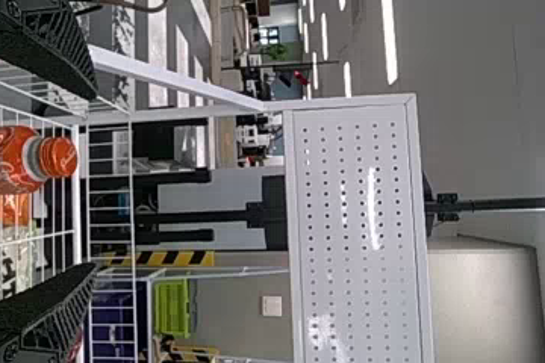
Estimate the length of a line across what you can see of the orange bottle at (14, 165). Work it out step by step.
True size: about 6.0 cm
Endpoints: (13, 127), (15, 192)
Size in the image = sqrt((15 - 13)^2 + (192 - 127)^2) = 65 px
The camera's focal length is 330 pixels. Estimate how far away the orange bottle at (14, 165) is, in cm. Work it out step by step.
Distance = focal length * true size / size in the image = 330 * 6.0 / 65 = 30.5 cm
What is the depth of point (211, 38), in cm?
652.4
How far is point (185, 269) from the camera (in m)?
2.09
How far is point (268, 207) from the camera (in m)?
1.38
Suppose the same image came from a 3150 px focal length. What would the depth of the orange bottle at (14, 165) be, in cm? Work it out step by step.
Distance = focal length * true size / size in the image = 3150 * 6.0 / 65 = 290.8 cm
